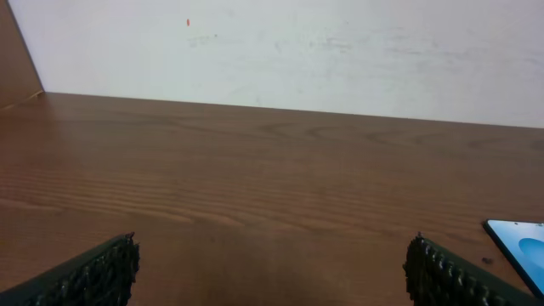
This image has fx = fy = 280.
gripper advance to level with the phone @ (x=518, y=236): 174 millimetres
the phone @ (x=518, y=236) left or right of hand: right
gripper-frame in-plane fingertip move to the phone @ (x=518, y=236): right 286 millimetres, then down 156 millimetres
